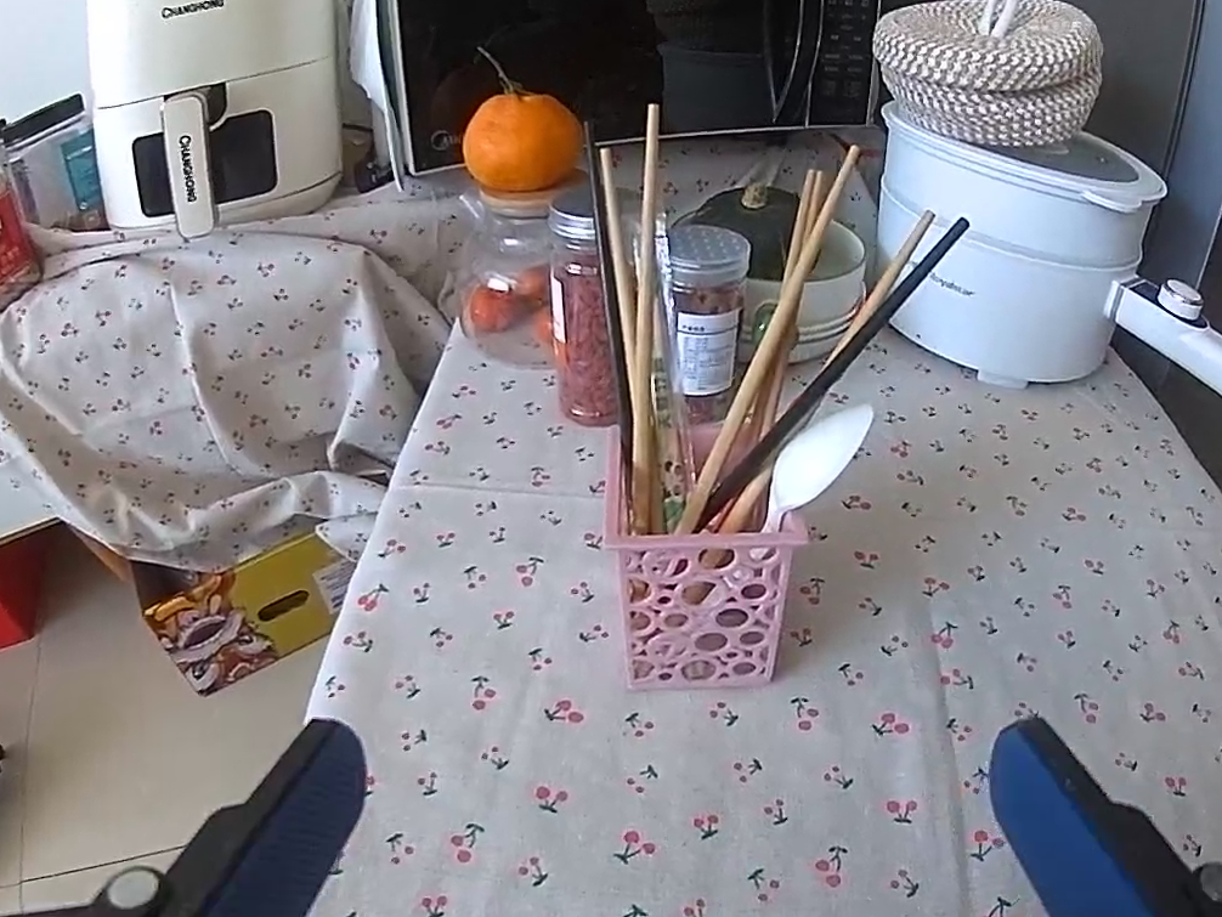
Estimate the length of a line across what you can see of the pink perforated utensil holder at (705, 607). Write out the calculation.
Actual span ≈ 7.0 cm
Opposite edges: (613, 560), (790, 569)
Span in pixels = sqrt((790 - 613)^2 + (569 - 560)^2) = 177 px
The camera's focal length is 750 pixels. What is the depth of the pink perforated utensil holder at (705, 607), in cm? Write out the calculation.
Depth = focal length * actual span / span in pixels = 750 * 7.0 / 177 = 29.7 cm
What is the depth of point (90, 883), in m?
0.494
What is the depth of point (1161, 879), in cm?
6.5
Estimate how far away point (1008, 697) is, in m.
0.339
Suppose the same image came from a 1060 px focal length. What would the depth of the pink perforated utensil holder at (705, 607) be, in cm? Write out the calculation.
Depth = focal length * actual span / span in pixels = 1060 * 7.0 / 177 = 41.9 cm
